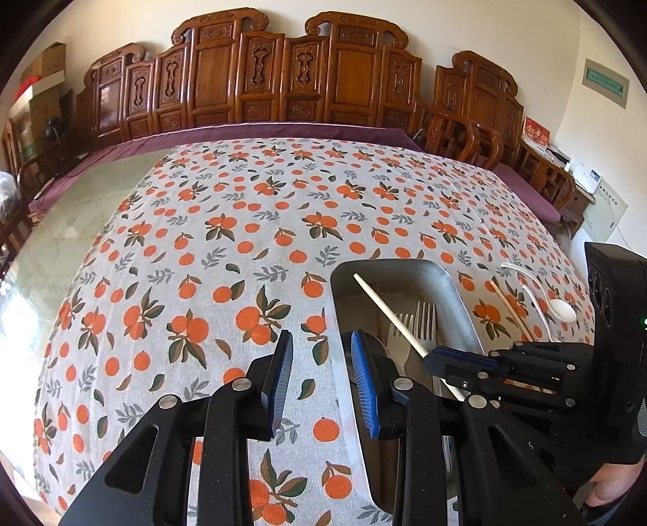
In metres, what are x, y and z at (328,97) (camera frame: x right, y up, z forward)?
(0.028, 0.865, 0.988)

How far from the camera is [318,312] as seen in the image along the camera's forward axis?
0.812 feet

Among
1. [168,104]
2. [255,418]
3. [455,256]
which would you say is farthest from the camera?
[168,104]

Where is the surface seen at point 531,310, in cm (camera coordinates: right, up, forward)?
(31.3, -5.3, 27.5)

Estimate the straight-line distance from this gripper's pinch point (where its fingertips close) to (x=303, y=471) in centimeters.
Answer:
11.9

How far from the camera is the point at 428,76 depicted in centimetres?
93.8

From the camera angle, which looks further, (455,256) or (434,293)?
(455,256)

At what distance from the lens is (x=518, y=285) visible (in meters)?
0.307

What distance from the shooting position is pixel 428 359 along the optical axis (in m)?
0.160

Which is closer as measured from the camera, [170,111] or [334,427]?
[334,427]

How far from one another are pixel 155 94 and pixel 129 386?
1.443m

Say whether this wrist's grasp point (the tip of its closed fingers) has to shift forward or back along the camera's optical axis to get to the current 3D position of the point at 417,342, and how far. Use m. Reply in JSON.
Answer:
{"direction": "forward", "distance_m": 0.051}

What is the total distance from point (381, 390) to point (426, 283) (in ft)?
0.645

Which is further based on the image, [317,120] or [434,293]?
[317,120]

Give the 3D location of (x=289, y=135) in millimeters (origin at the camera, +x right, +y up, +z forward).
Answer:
(-135, 560, 881)

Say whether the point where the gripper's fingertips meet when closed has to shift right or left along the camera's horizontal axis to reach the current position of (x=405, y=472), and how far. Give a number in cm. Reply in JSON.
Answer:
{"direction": "right", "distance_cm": 2.0}

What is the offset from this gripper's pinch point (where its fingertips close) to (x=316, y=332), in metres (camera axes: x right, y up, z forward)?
(-0.006, -0.019, 0.102)

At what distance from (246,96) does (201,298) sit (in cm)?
116.1

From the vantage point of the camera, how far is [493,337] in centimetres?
24.2

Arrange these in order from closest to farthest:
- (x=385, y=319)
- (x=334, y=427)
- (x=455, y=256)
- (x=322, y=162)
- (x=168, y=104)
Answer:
(x=334, y=427) < (x=385, y=319) < (x=455, y=256) < (x=322, y=162) < (x=168, y=104)

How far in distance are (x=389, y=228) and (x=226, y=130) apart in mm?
959

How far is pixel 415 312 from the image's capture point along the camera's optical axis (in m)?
0.252

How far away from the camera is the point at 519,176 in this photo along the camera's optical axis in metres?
1.054

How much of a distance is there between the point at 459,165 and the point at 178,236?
0.737 metres

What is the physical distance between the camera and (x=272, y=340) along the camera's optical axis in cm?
22.1

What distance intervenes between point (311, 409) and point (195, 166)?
0.500 meters

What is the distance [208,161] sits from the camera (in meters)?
0.454
